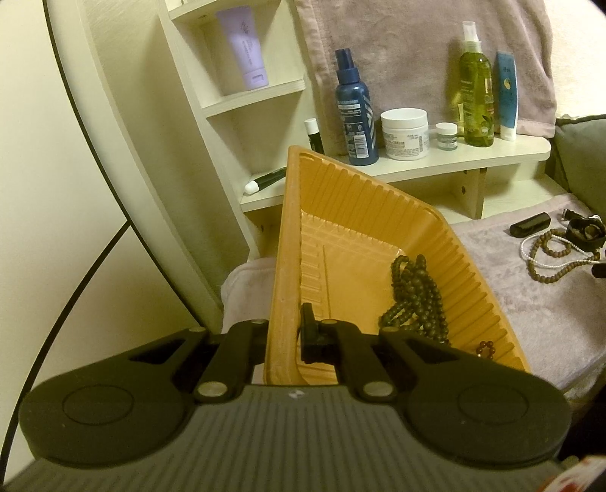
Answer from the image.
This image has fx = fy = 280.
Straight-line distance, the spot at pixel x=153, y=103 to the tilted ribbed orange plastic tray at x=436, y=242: 43.8 centimeters.
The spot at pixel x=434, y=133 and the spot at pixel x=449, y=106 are 5.0 centimeters apart.
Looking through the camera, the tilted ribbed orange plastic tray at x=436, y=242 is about 30.4 centimeters away.
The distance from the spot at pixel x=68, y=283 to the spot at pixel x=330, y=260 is 32.9 centimeters.
